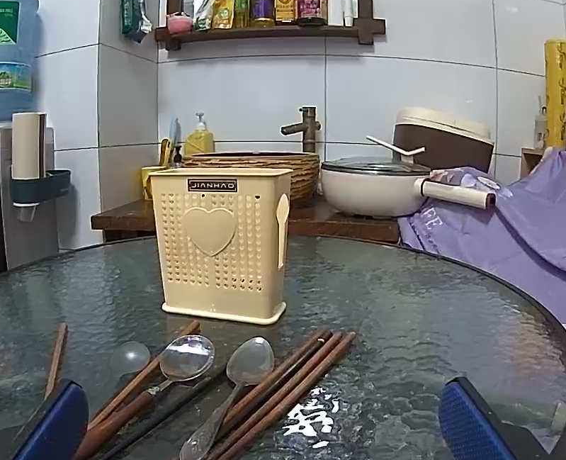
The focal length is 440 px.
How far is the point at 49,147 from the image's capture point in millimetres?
1119

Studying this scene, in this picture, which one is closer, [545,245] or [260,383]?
[260,383]

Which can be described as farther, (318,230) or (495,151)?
(495,151)

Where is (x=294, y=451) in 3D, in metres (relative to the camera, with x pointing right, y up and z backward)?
(0.009, -0.141, -0.254)

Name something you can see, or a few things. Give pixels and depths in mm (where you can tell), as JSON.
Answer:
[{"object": "round glass table", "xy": [417, 307]}, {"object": "cream perforated utensil holder", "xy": [220, 245], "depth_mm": 441}, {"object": "clear plastic spoon", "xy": [130, 358]}]

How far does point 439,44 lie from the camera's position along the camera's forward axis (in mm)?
1320

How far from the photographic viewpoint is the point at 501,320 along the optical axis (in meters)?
0.461

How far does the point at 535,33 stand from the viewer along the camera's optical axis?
4.105ft

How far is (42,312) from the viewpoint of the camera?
1.501 feet

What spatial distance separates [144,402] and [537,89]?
5.081 ft

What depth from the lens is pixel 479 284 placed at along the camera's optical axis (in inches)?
23.11

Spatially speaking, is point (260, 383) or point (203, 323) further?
point (203, 323)

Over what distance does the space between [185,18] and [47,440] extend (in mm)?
1485

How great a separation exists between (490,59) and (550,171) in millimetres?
489

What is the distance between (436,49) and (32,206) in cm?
132.2

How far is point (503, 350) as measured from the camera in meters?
0.385

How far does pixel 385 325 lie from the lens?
453mm

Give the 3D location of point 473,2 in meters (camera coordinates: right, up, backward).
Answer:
(0.667, 0.794, -1.267)
